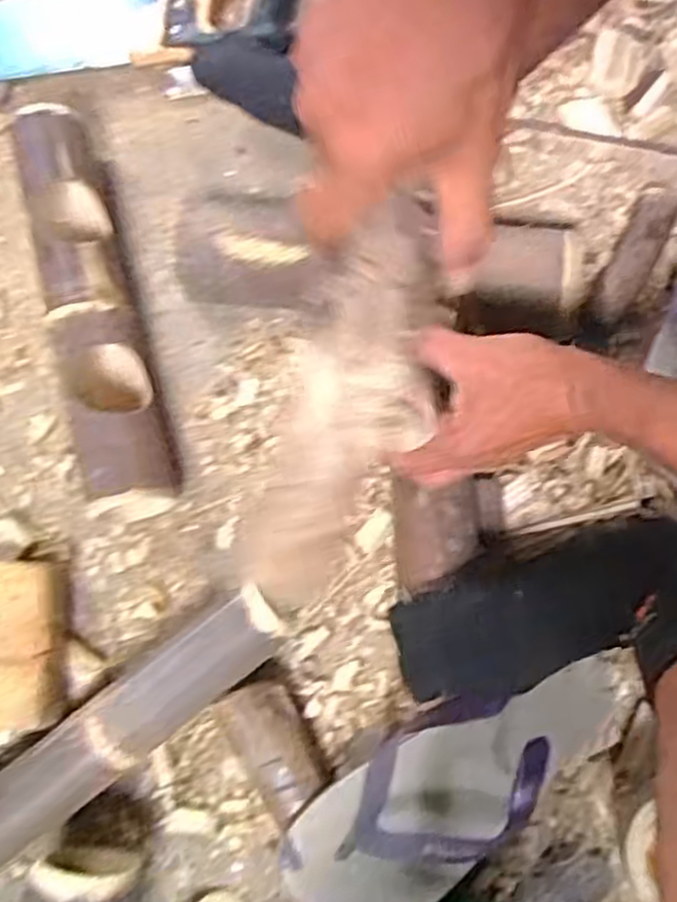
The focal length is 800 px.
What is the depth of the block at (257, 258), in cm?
62.5
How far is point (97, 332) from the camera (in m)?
0.577
